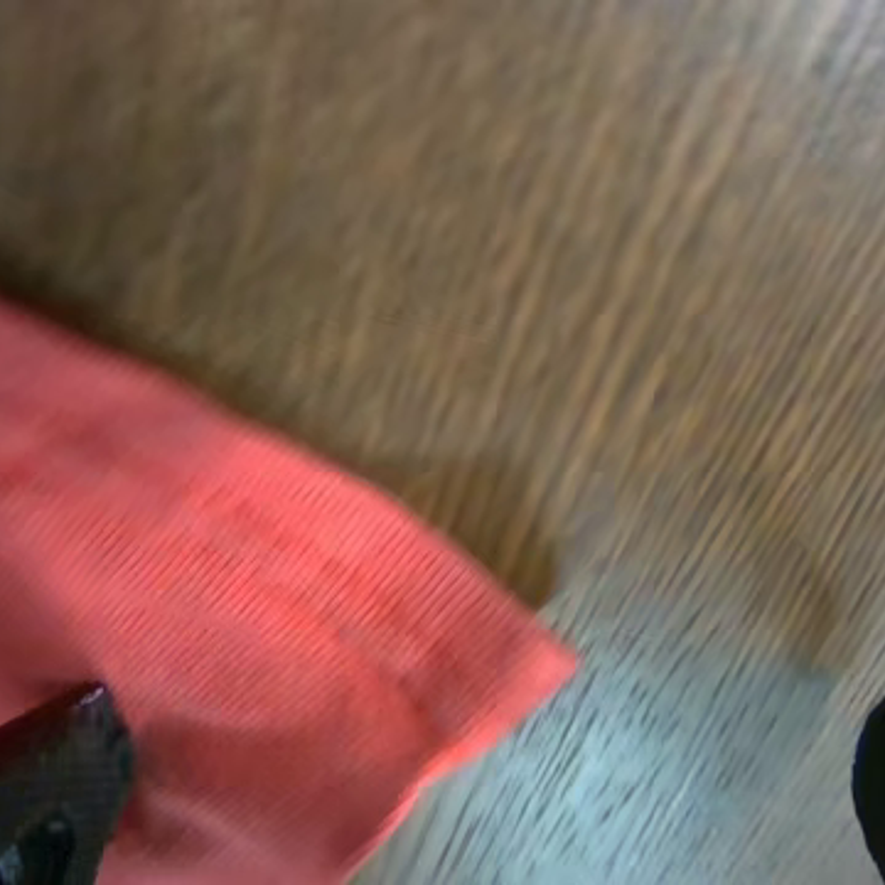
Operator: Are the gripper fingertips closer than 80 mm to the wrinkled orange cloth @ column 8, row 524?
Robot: yes
